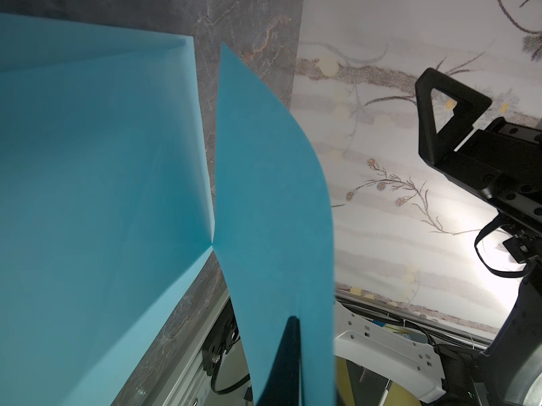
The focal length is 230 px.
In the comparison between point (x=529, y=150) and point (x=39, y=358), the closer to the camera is point (x=39, y=358).
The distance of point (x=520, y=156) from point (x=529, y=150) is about 0.6 centimetres.
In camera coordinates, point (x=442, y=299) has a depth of 64.0 centimetres.
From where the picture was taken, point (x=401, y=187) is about 54.5 centimetres away.
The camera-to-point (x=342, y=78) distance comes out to 48.5 centimetres.
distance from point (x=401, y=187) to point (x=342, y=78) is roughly 28.7 centimetres
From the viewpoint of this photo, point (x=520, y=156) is 15.2 centimetres away.
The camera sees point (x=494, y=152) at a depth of 16.7 centimetres.
